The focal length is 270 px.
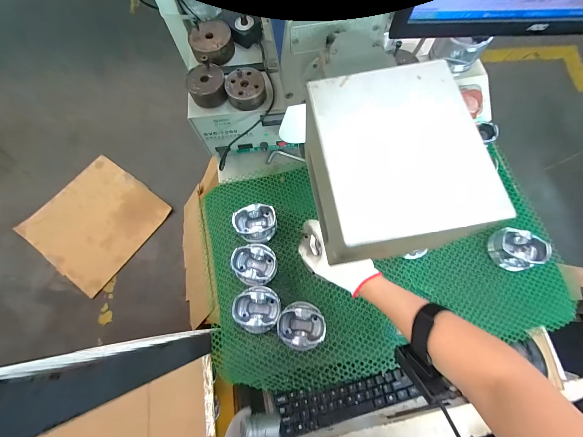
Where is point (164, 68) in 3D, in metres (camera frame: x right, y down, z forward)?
(-0.938, -1.111, 1.980)

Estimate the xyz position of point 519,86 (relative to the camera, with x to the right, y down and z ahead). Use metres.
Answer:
(1.327, -0.768, 1.558)

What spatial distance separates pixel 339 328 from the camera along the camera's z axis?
49.6 centimetres

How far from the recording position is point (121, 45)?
1.828 meters

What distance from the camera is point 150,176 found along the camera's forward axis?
149.9cm

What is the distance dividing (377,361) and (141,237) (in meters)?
1.324

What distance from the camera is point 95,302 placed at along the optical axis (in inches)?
50.20

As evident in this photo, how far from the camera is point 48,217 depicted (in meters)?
1.408

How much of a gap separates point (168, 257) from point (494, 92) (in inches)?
82.36

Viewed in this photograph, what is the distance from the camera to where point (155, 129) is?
1.424 metres

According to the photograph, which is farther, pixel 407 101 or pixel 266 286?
pixel 266 286

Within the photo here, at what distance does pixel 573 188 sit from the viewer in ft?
4.443

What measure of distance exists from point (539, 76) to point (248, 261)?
200.8cm

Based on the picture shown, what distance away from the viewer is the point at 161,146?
1480mm

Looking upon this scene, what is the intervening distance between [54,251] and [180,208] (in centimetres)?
61.8

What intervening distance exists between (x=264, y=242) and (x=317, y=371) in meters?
0.259

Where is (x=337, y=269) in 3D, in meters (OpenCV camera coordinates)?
(0.077, 0.086, 0.451)

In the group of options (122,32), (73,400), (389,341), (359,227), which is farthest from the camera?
(122,32)

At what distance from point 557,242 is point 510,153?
52.5 centimetres

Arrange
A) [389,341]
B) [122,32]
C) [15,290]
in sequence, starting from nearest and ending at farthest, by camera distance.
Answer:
[389,341], [15,290], [122,32]

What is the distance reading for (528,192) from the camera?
4.766ft

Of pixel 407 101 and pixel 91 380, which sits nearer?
pixel 407 101

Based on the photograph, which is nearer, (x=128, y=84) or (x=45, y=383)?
(x=45, y=383)
